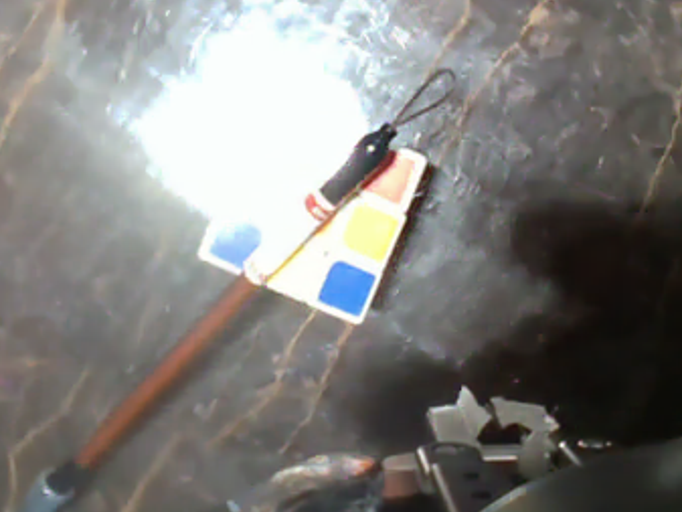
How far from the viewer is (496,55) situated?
32.7 centimetres

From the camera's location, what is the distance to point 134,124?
0.33 m

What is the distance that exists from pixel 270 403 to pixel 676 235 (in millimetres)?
160

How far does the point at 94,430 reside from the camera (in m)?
0.34

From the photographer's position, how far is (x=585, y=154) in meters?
0.33

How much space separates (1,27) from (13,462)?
0.16 meters

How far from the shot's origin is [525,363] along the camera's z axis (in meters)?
0.34

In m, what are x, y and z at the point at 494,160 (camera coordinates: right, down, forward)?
(0.056, -0.034, 0.331)

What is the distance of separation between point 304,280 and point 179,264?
74 mm

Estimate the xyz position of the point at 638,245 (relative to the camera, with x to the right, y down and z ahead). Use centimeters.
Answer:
(10.8, -0.4, 33.4)

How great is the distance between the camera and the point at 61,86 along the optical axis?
13.02 inches

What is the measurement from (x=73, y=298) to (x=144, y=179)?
0.05m

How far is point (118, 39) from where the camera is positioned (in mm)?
329

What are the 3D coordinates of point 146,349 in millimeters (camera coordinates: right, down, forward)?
(-72, 35, 341)

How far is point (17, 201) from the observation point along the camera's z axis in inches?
13.20

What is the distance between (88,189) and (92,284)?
0.115 ft

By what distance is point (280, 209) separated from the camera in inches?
10.79

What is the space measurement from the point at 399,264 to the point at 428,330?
0.03 meters
